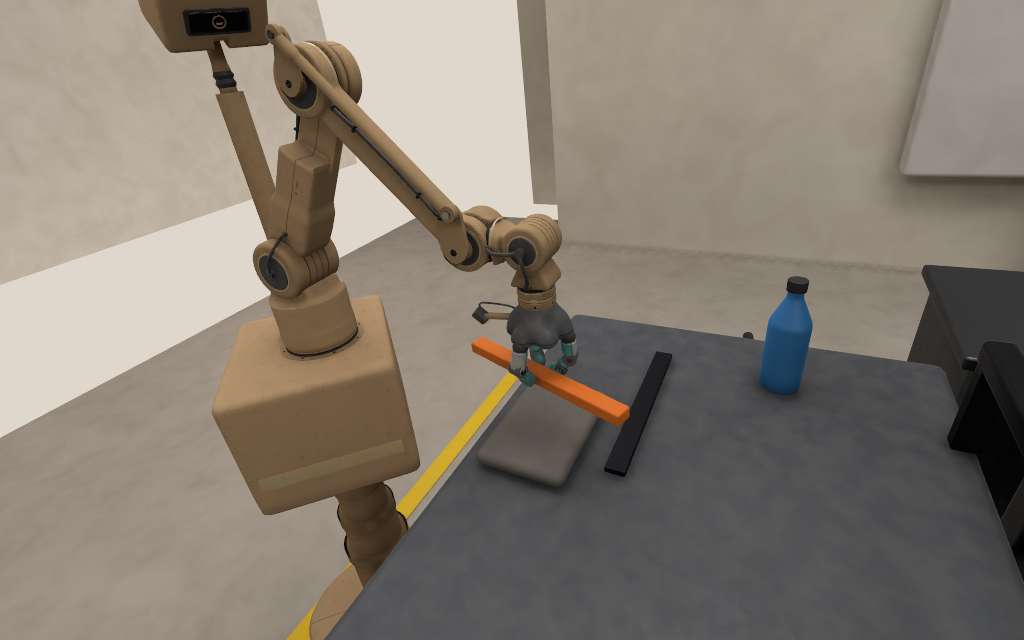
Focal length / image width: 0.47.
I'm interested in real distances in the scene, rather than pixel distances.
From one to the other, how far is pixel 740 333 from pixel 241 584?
279.8 cm

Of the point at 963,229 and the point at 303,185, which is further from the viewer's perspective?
the point at 963,229

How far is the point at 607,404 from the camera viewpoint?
0.732 meters

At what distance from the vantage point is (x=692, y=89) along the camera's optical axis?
3.547m

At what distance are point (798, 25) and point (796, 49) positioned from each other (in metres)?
0.134

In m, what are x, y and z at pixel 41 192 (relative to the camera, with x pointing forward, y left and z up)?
(5.442, 5.138, 1.392)

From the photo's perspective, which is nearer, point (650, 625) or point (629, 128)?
point (650, 625)

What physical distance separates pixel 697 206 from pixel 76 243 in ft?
22.209

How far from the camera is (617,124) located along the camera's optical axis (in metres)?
3.893

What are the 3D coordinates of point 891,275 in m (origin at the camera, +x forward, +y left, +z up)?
(3.442, -2.621, 0.307)

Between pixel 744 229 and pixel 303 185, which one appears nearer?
pixel 303 185

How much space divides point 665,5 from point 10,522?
464.8 cm

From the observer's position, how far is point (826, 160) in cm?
338.6

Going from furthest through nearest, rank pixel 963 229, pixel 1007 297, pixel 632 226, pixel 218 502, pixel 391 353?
pixel 632 226 → pixel 963 229 → pixel 218 502 → pixel 1007 297 → pixel 391 353

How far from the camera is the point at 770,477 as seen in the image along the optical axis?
76.2cm

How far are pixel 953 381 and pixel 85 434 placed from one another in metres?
3.903

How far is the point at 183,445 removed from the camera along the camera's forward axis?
8.581ft

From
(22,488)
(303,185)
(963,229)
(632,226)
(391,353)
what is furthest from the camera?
(632,226)

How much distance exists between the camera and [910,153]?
299.2 cm

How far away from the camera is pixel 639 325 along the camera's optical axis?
46.95 inches

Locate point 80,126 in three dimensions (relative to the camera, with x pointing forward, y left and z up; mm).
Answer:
(5661, 4902, 2198)

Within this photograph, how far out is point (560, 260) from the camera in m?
4.277

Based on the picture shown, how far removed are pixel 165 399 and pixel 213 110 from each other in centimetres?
557.9
